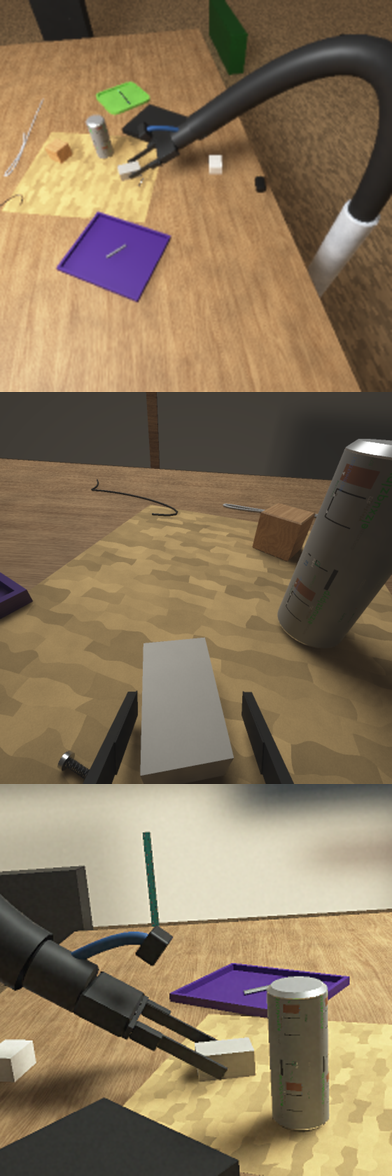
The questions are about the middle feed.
how much left or right till im lined up with the can
(Unit: millimeters)
87 mm to the right
For the next grasp on the cube near x=282, y=530, shift left or shift right?
right
Tell me whether the jaws would still fall short of the cube near x=282, y=530 once pushed 400 mm along their axis.
no
How much up-down offset separates the cube near x=282, y=530 from the TCP's approach line in the tool frame, in millimeters?
115 mm up
